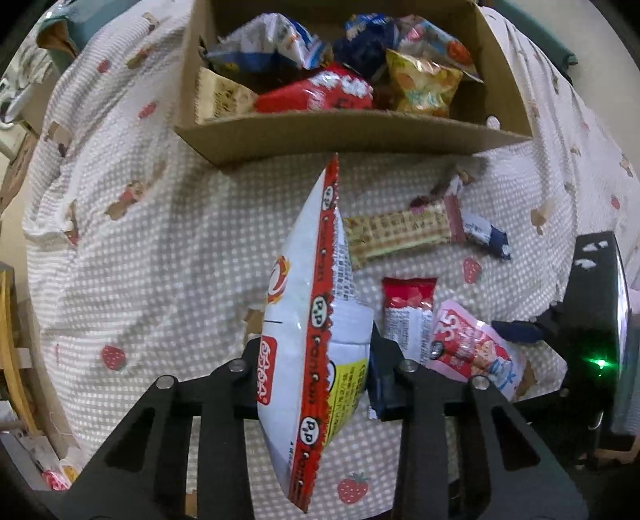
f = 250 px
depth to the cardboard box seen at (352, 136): 0.157 m
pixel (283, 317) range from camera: 0.074 m
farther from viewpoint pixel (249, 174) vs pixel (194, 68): pixel (249, 174)
